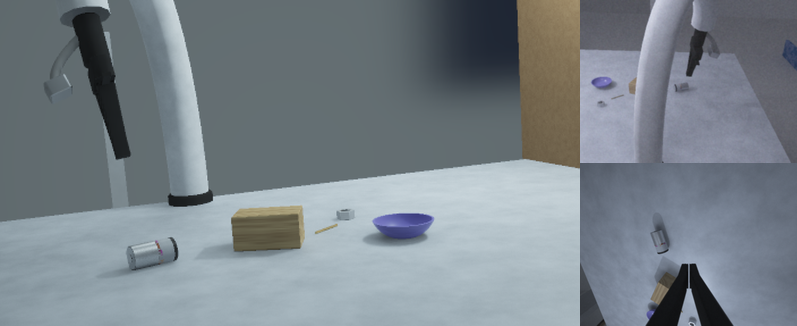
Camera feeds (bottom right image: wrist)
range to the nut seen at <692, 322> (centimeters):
35.3
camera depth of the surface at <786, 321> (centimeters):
25.8
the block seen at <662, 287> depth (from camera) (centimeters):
27.5
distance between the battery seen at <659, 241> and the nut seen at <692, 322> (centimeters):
33.2
